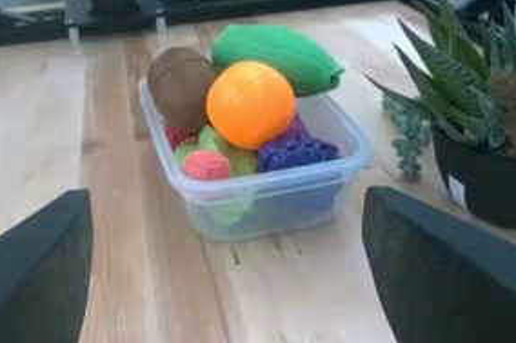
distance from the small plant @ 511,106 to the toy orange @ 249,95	5.3 inches
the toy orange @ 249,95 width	2.0 inches
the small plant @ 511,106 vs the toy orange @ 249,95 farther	the toy orange
